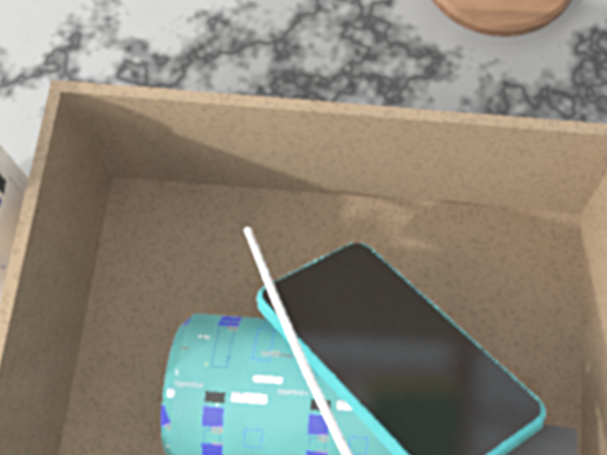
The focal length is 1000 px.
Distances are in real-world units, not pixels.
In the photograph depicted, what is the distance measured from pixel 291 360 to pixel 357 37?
0.801 ft

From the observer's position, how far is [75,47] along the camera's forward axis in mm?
658

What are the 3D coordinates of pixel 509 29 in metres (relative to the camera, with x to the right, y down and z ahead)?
(0.134, -0.129, 0.635)

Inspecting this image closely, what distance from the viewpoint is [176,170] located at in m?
0.602

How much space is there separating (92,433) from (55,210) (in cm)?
13.3

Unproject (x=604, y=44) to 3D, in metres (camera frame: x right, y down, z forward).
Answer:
(0.199, -0.121, 0.641)

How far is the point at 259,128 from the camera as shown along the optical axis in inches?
20.88

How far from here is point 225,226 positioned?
0.610 metres

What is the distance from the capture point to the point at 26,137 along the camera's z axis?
2.095 ft

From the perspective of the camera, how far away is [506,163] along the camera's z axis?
54.0cm

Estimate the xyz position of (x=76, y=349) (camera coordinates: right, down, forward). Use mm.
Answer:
(-127, 68, 586)

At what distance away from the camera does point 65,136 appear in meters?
0.528

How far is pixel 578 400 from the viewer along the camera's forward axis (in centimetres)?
56.6

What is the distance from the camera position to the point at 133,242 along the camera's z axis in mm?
610
